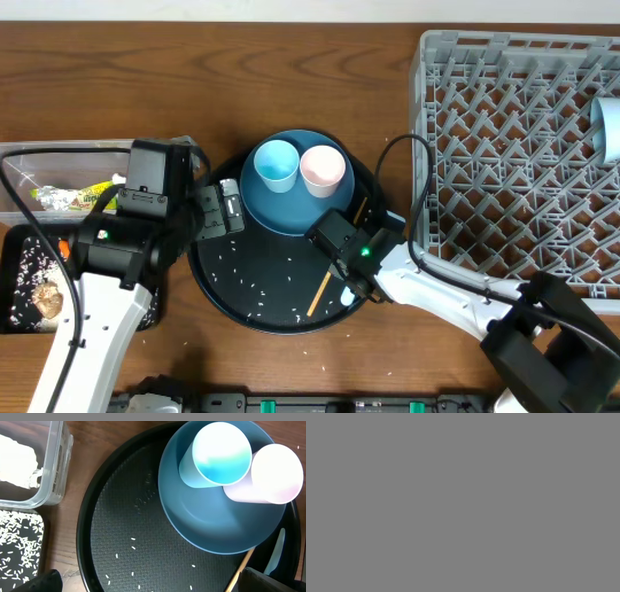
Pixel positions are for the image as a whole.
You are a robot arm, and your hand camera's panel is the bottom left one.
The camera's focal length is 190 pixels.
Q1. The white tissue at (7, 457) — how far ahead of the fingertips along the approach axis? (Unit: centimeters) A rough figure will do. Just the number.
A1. 17

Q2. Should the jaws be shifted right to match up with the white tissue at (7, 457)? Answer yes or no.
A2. no

